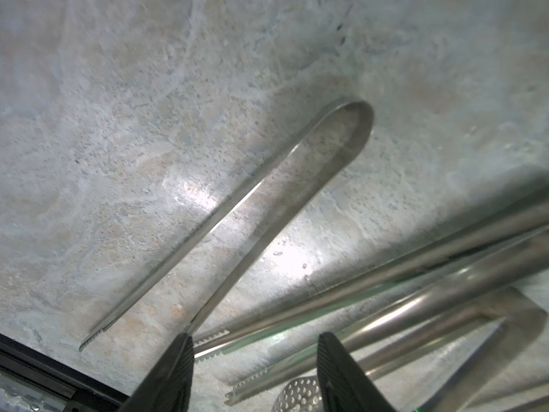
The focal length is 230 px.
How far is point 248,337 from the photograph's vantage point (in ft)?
0.55

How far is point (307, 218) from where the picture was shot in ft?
0.42

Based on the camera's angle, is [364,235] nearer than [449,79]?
No

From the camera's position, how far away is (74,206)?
0.429 ft

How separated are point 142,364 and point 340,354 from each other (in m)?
0.20

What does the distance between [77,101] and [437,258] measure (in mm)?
200

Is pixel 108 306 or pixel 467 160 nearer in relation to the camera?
pixel 467 160

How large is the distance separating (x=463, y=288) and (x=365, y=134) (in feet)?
0.32

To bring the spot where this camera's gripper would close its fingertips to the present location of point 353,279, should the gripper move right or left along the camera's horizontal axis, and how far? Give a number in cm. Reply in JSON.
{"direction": "right", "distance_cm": 5.5}

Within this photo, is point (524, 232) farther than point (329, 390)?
Yes

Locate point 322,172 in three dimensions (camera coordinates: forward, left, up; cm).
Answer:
(11.7, -2.3, 1.5)

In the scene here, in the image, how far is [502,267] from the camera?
0.13 metres

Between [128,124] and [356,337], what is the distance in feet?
0.59

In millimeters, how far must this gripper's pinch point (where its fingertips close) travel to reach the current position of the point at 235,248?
54

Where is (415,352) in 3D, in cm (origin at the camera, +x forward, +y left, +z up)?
(15.6, -9.0, -8.9)

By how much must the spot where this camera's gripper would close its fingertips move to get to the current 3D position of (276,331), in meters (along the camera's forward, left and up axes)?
(0.070, -0.009, -0.032)

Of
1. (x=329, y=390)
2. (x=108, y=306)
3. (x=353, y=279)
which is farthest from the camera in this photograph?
(x=108, y=306)

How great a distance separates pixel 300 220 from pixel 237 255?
0.142 feet

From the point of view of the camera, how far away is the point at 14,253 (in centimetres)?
14.8

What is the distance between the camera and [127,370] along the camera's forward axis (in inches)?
7.78

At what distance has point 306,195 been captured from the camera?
0.399 ft

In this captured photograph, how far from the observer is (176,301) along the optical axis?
0.519 ft

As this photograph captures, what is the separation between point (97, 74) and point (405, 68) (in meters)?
0.14

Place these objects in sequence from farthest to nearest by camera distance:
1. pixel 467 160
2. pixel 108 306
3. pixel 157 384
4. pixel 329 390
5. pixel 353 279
pixel 108 306, pixel 353 279, pixel 467 160, pixel 329 390, pixel 157 384

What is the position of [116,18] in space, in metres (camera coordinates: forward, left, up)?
(0.093, 0.067, 0.074)

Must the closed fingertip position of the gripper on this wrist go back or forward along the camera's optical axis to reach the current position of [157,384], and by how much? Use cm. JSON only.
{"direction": "back", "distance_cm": 3.0}

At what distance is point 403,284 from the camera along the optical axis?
0.14 metres
